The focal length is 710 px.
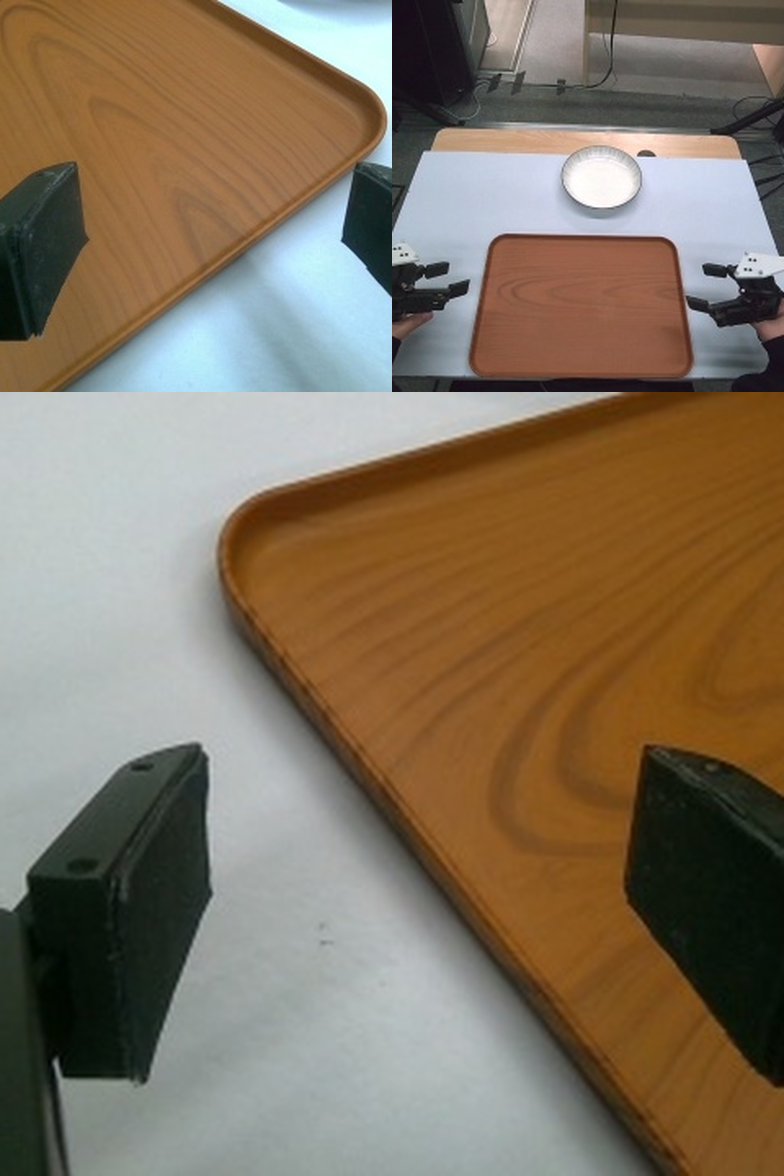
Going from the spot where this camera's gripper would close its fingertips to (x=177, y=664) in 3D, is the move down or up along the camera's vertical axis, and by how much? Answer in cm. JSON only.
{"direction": "up", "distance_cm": 3.3}

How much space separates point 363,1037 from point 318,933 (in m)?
0.03

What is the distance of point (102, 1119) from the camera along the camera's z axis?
0.13m

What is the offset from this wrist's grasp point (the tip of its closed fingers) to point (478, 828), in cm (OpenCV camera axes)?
(1.9, 0.9, 7.0)

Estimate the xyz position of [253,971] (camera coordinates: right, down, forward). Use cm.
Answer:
(-3.0, 4.0, 15.1)

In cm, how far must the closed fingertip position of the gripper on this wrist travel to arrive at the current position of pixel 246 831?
6.7

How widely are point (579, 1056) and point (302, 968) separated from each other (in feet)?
0.21

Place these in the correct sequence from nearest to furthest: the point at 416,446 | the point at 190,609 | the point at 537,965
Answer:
the point at 537,965
the point at 190,609
the point at 416,446

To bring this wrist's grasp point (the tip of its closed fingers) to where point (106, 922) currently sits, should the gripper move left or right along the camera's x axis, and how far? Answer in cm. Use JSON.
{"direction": "left", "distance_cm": 3.2}

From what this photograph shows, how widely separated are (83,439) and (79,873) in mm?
194

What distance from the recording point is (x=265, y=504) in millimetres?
202

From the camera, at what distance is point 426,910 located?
0.17m

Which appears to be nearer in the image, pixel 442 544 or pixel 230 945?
pixel 230 945

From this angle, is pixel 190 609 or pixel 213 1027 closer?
pixel 213 1027

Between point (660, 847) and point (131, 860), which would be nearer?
point (131, 860)

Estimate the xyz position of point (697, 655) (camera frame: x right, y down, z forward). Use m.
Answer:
(0.102, -0.043, 0.244)

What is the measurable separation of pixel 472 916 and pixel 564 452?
0.20 m

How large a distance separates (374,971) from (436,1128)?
0.112 ft

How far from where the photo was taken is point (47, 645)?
0.571 feet

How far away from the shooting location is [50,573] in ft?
0.61

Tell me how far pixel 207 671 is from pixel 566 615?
11.9 cm

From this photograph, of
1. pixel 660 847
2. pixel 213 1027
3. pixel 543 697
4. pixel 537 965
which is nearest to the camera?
pixel 660 847

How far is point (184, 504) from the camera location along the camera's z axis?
0.694ft

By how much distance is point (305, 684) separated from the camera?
0.18m

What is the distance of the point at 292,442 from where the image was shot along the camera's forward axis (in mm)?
240

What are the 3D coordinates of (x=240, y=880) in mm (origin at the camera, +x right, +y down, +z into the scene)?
(-35, 22, 160)

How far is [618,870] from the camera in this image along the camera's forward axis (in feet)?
0.62
